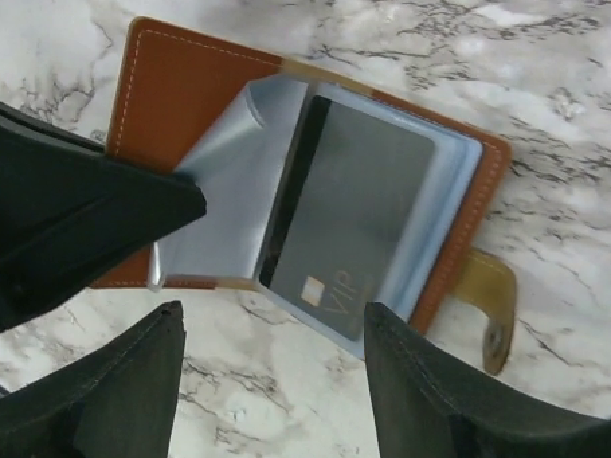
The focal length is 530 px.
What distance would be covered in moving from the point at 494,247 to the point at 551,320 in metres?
0.034

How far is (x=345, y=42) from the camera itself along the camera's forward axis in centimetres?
21.1

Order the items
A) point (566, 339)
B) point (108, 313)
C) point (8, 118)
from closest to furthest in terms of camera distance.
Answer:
point (8, 118) < point (566, 339) < point (108, 313)

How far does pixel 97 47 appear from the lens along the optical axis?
26.5 cm

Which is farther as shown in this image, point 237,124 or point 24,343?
point 24,343

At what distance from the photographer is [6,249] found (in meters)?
0.169

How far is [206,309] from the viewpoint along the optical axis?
10.55 inches

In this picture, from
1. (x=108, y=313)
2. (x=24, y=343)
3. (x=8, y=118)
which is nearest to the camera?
(x=8, y=118)

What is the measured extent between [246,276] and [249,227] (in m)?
0.024

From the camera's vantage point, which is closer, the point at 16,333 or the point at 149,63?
the point at 149,63

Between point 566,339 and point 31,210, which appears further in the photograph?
point 566,339

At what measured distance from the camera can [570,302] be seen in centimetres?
19.3

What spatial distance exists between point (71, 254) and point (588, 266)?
0.184 metres

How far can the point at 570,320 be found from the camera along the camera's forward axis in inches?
7.65

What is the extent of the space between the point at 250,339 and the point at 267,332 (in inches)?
0.46

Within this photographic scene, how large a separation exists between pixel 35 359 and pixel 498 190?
1.005 ft

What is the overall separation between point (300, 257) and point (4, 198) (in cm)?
11.1

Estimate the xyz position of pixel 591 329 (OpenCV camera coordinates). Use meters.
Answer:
(0.104, 0.037, 0.192)

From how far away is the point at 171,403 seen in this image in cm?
13.0

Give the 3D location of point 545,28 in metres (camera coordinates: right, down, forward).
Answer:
(0.081, -0.067, 0.180)

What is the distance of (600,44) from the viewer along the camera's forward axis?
175mm

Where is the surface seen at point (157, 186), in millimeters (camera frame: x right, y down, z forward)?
(-54, -15, 190)

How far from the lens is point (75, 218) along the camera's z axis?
0.179m
